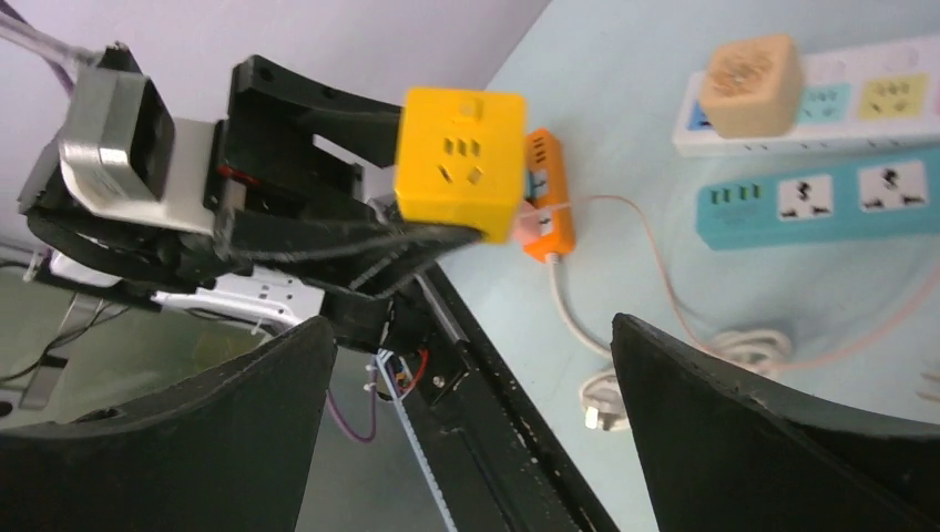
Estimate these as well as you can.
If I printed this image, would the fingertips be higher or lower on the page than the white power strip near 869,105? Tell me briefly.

In the image, the fingertips appear lower than the white power strip near 869,105.

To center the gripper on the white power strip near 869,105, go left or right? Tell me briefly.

Right, as far as I can tell.

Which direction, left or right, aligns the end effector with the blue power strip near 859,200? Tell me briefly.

I'm going with right.

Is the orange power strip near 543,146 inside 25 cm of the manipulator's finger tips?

no

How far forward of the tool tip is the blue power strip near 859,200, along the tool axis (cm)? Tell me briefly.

Approximately 16.4 cm.

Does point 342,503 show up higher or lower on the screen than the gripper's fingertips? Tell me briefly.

Point 342,503 is lower in the image.

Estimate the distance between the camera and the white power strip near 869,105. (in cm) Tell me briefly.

34.4 cm, roughly.

